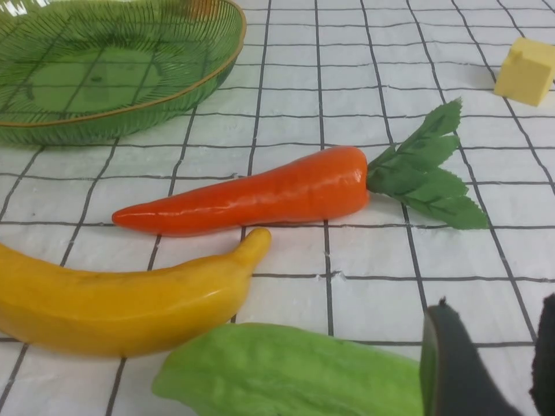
1. What is the depth value of the surface at (x=524, y=389)? A rough figure will do. Say it as you would aloud.
Twenty-two centimetres
2. Camera-to-surface at (x=550, y=171) range? A rough figure will do. Say it as you would aloud.
Thirty-two centimetres
3. Estimate the distance between the camera and the surface at (x=140, y=279). A rough figure will do. Say it as you would aloud.
Twenty-four centimetres
4. Depth of the surface at (x=385, y=293) from the viewer? A rough figure will do. Say it as you would aloud.
Twenty-six centimetres
5. What is the depth value of the surface at (x=262, y=363)? A rough figure will do. Say it as you would aloud.
Twenty centimetres
